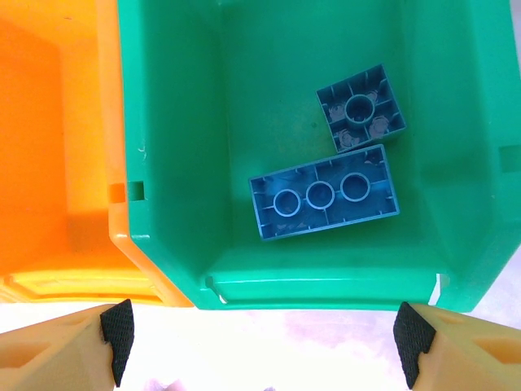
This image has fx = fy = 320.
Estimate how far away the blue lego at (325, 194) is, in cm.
14.4
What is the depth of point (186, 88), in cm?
14.2
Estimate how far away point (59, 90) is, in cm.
21.9
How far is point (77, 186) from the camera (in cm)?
21.6
